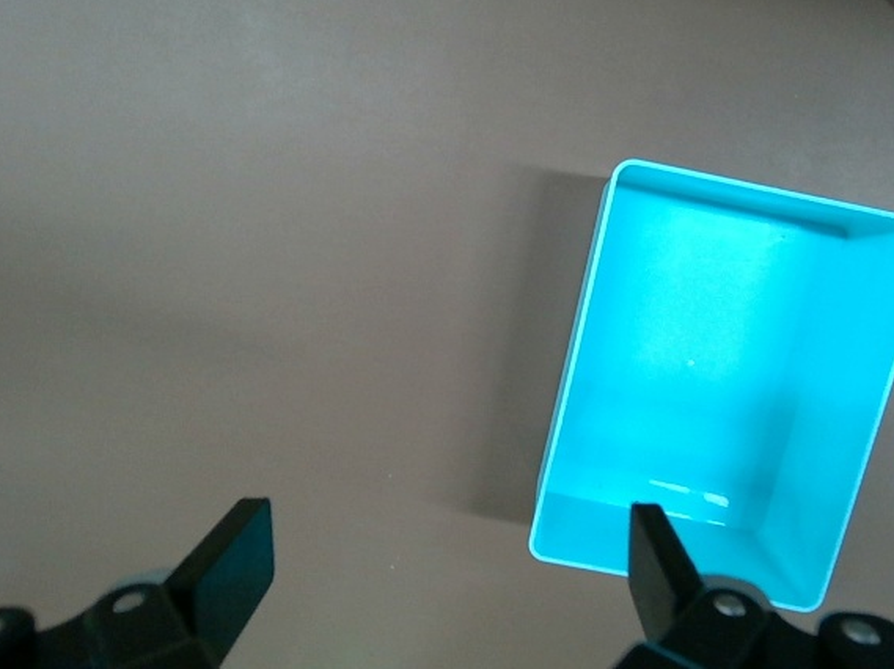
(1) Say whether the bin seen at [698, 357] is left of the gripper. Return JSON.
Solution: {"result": false}
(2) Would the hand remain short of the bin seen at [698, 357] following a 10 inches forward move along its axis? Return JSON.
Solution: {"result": true}
